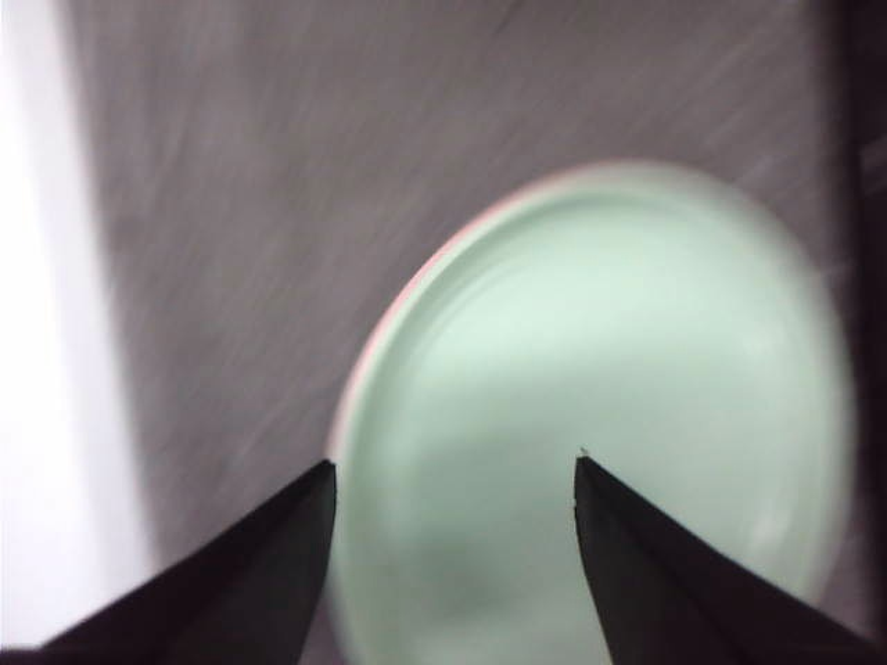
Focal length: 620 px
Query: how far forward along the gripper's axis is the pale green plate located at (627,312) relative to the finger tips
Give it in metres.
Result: About 0.132 m.
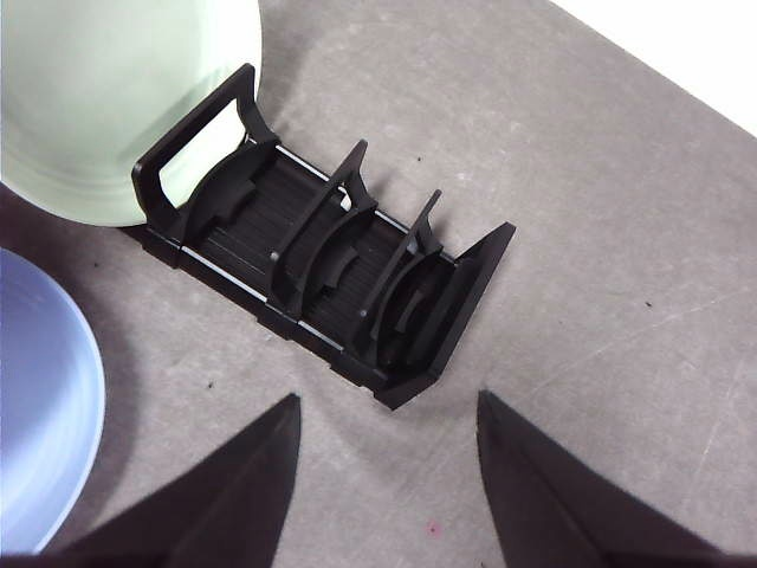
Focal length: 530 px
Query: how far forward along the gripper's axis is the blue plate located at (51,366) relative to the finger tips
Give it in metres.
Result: About 0.146 m.
